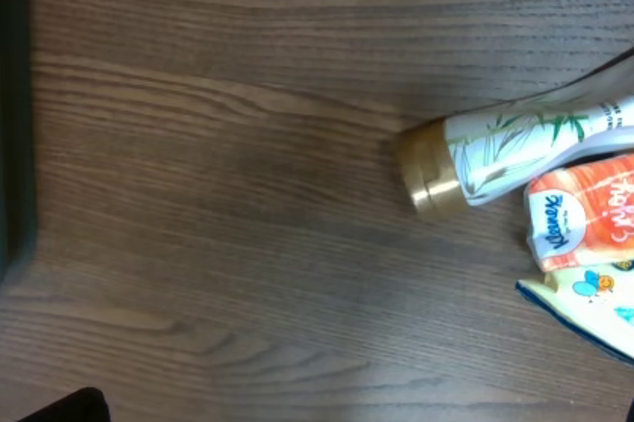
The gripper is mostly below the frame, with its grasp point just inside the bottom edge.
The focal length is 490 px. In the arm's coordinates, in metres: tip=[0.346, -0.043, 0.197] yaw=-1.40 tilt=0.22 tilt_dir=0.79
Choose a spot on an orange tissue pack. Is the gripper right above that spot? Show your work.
Orange tissue pack: pixel (624, 204)
Going straight down, the gripper lands at: (401, 206)
Gap right in the picture ~ 0.107 m
Gap up in the picture ~ 0.014 m
Picture right, in the arm's axes = (cos(yaw), sin(yaw)) = (cos(-1.40), sin(-1.40)) = (0.170, -0.985)
Picture up, in the arm's axes = (-sin(yaw), cos(yaw)) = (0.985, 0.170)
Move = gap right * picture right + gap up * picture up = 0.107 * (0.170, -0.985) + 0.014 * (0.985, 0.170) = (0.032, -0.103) m
Goal = tip + move = (0.346, -0.043) + (0.032, -0.103) = (0.378, -0.146) m
Distance to move = sqrt(0.032**2 + (-0.103)**2) = 0.108 m
Lined up (within 0.02 m)? 0.108 >= 0.02, so no
